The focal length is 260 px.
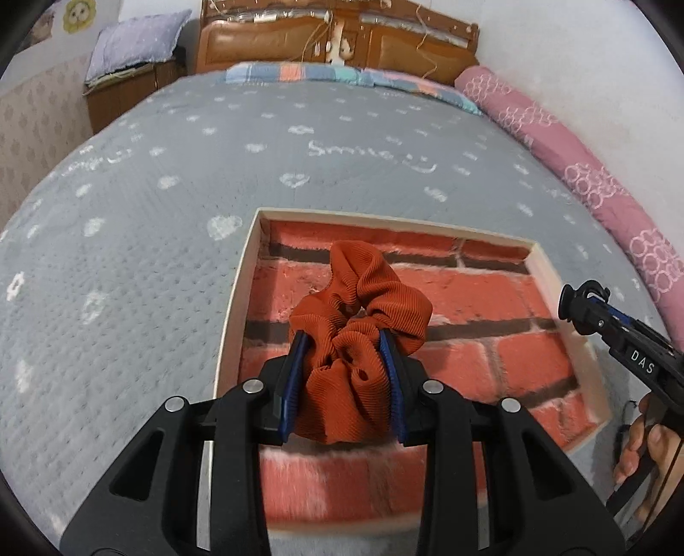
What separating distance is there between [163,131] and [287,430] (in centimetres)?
66.2

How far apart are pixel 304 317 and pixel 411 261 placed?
0.551 ft

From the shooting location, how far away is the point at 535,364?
19.4cm

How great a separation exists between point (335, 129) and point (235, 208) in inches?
13.08

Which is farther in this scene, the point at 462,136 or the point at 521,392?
the point at 462,136

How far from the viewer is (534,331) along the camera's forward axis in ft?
0.72

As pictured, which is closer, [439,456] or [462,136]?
[439,456]

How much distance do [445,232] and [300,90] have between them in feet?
2.71

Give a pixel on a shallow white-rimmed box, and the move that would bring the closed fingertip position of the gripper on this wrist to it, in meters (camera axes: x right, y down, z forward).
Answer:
(240,294), offset (-0.071, -0.019, 0.045)

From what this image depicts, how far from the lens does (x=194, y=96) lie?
0.68 metres

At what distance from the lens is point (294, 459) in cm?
13.0

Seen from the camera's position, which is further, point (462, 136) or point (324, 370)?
point (462, 136)

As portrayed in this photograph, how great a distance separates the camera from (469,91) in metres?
1.10

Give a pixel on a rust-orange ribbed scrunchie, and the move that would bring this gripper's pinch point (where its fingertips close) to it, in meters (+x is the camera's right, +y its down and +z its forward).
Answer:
(359, 308), offset (0.009, -0.017, -0.003)

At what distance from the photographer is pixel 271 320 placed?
7.59 inches

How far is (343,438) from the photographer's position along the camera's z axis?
3.29 inches

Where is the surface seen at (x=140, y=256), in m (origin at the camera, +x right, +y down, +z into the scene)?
(-0.205, -0.016, 0.212)

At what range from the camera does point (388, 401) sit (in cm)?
8.8

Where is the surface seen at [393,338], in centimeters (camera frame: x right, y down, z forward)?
(2.1, 2.7, 10.5)
